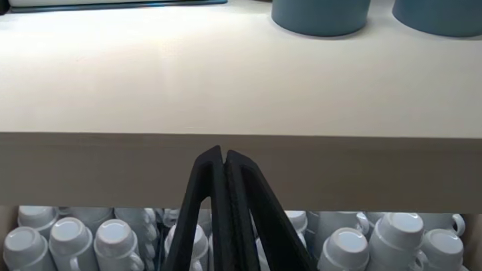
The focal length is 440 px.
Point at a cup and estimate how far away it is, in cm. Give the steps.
Pixel: (71, 239)
Edge pixels: (56, 266), (93, 254)
Size in pixels = √((93 − 56)² + (266 − 254)²) = 39 px
Physical size ≈ 6.6 cm
Distance = focal length × physical size ÷ size in pixels = 440 × 6.6 ÷ 39 = 74.5 cm
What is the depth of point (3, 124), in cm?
39.8
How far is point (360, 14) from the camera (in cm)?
52.0
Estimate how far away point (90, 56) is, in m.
0.496
